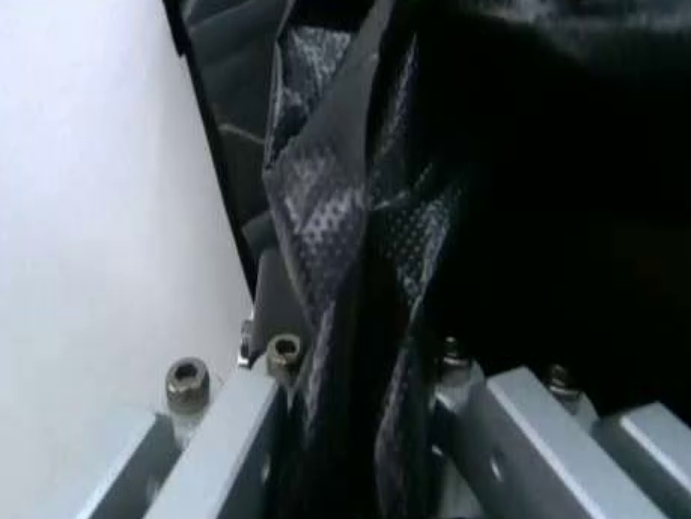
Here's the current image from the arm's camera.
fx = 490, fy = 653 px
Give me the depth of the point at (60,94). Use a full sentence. The estimated depth of the point at (60,94) from the camera is 35.1 centimeters.
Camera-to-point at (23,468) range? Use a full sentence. The camera sees the point at (23,468) at a depth of 38.2 centimeters.
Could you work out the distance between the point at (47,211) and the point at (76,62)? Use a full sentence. From the point at (47,211) to the point at (76,62) it is 9.0 centimeters.
